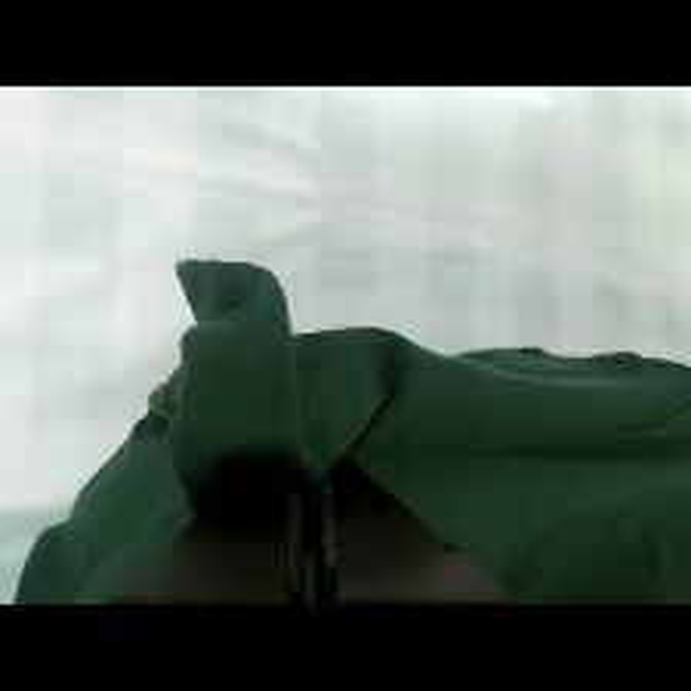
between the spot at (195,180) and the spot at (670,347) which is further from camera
spot at (670,347)

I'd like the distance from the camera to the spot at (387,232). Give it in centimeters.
46.4

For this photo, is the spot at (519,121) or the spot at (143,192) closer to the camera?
spot at (143,192)

